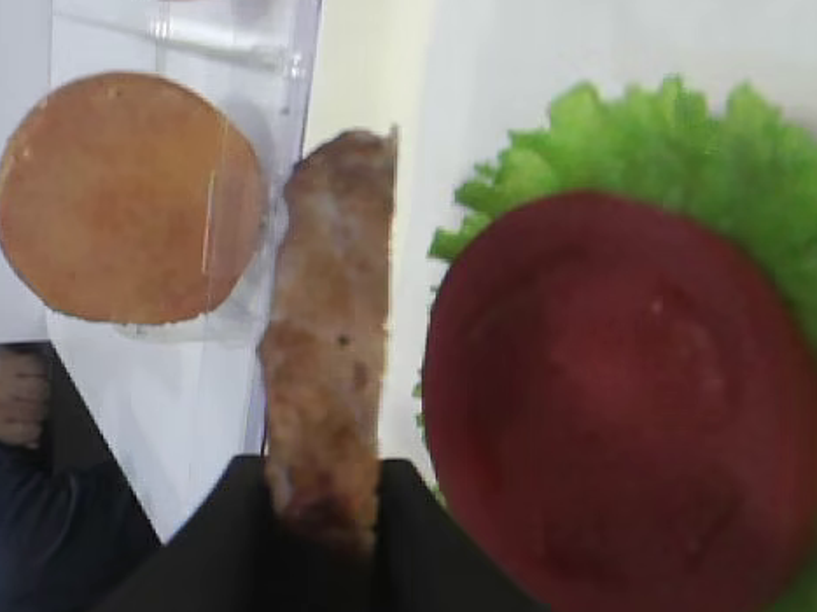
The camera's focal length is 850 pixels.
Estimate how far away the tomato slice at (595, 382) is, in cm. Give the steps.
Physical size ≈ 8.1 cm
Opposite edges: (464, 251), (790, 577)
Size in pixels = √((790 − 464)² + (577 − 251)²) = 461 px
Depth = focal length × physical size / size in pixels = 850 × 8.1 / 461 = 14.9 cm
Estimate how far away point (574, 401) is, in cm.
15.3
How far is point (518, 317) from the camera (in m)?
0.163
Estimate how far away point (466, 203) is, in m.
0.182
